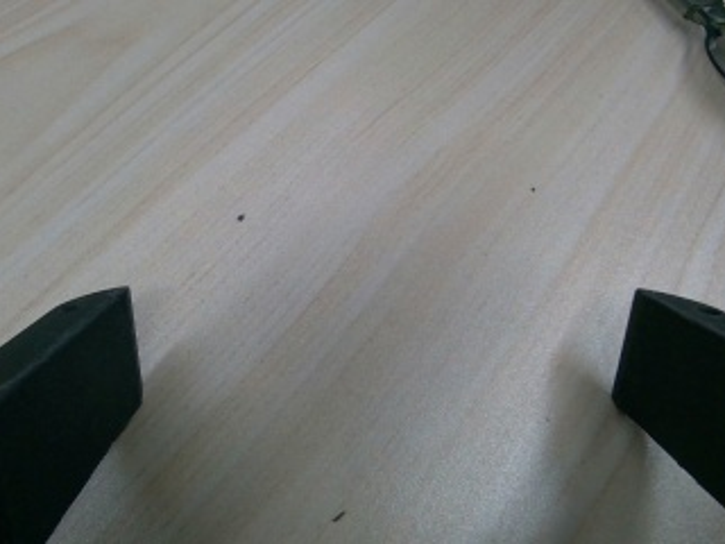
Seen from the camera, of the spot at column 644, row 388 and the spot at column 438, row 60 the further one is the spot at column 438, row 60.
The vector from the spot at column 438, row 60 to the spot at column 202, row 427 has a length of 11.5 cm.
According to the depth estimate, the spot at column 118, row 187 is 11.7 cm from the camera.
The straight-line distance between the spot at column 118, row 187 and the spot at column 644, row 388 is 11.9 cm.
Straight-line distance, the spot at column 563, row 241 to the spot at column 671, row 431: 5.0 cm.
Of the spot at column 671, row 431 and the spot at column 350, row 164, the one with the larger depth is the spot at column 350, row 164.
